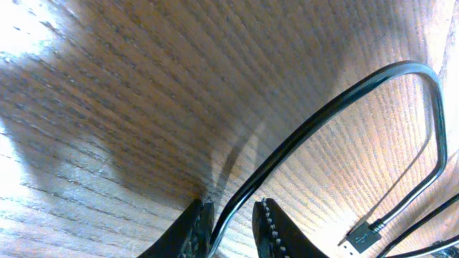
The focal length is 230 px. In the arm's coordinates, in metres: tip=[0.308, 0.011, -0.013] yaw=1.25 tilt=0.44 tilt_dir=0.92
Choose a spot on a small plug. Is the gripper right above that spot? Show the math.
Small plug: at (362, 237)
Where the gripper would land: (228, 211)
Error right in the picture ≈ 0.115 m
Error up in the picture ≈ -0.093 m
Picture right, in the arm's axes = (cos(yaw), sin(yaw)) = (cos(1.25), sin(1.25)) = (0.315, 0.949)
Picture up, in the arm's axes = (-sin(yaw), cos(yaw)) = (-0.949, 0.315)
Move = error right * picture right + error up * picture up = 0.115 * (0.315, 0.949) + (-0.093) * (-0.949, 0.315) = (0.124, 0.080) m
New position = tip + move = (0.308, 0.011) + (0.124, 0.080) = (0.432, 0.091) m
Distance to move = sqrt(0.124^2 + 0.080^2) = 0.148 m
Lined up (within 0.02 m)? 0.148 >= 0.02, so no
